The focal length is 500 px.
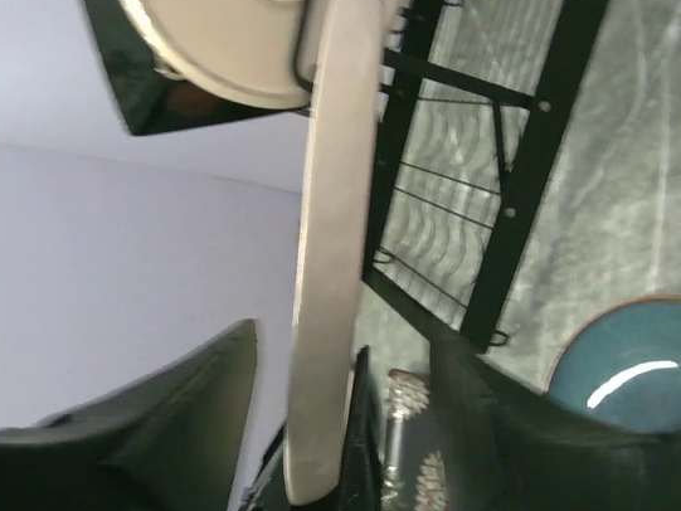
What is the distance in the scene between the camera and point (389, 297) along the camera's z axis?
0.624 metres

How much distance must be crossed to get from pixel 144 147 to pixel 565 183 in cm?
78.8

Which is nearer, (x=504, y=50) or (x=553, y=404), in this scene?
(x=553, y=404)

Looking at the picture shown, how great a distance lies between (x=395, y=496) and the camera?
630mm

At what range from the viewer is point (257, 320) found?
0.978 metres

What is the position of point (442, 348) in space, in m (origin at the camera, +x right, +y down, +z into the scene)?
(0.025, 0.023, 0.119)

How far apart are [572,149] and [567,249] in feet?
0.311

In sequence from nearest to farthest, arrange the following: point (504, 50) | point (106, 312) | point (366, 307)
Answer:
1. point (504, 50)
2. point (366, 307)
3. point (106, 312)

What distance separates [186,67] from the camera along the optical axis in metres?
0.333

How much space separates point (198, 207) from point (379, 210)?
47.2 cm

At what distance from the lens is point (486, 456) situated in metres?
0.076

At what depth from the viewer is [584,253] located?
42.9cm

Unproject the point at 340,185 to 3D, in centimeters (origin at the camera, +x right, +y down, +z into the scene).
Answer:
(0.0, -1.7, 12.2)

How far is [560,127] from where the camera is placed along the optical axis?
432 mm

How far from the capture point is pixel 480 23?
0.609 meters

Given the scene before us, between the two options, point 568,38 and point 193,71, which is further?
point 568,38

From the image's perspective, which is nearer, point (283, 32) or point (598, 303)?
point (283, 32)

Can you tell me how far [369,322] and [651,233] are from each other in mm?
480

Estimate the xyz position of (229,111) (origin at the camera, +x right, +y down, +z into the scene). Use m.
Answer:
(-0.082, -0.107, 0.374)

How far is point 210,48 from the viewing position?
1.092 feet

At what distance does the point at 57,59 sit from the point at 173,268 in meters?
0.387

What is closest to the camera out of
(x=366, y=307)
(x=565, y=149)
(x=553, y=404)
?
(x=553, y=404)

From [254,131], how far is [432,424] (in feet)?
2.027
